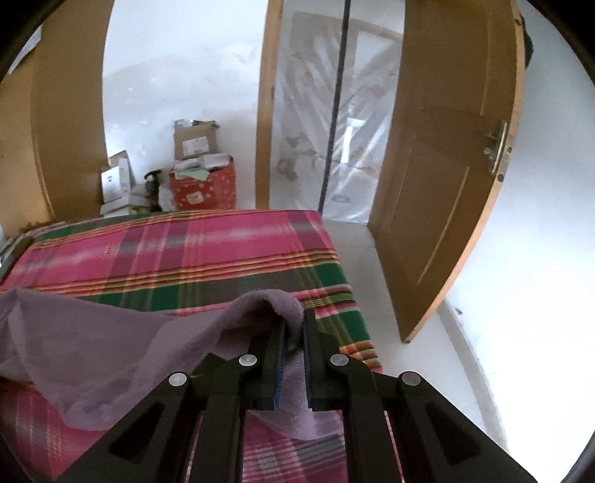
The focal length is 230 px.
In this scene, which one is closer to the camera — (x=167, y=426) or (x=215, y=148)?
(x=167, y=426)

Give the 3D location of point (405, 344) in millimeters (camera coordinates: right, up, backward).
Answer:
(532, -430, -968)

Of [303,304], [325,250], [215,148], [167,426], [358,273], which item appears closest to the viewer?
[167,426]

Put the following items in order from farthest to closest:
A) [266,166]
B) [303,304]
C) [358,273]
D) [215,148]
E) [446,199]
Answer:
[358,273] > [266,166] > [215,148] > [446,199] > [303,304]

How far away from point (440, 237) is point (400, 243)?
386 millimetres

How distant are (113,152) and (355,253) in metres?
1.72

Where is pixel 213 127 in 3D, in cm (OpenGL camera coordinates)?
(-40.8, 63.0, -95.0)

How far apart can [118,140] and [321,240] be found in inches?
55.10

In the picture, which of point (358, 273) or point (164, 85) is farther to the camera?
point (358, 273)

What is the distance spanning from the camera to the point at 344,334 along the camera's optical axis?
0.690 ft

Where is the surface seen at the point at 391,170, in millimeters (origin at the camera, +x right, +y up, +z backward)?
(620, 555, -1331)

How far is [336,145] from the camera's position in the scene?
1420 mm

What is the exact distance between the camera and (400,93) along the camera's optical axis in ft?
3.56

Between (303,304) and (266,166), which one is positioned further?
(266,166)

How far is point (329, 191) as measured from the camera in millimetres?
1649

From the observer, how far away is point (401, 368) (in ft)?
2.85

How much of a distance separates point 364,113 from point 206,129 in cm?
101.4

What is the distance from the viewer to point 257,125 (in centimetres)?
102.8

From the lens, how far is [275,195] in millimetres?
1625

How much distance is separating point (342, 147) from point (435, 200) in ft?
2.75

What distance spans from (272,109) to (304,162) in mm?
540

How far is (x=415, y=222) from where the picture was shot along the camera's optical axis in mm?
1010

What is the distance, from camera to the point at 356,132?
4.467ft
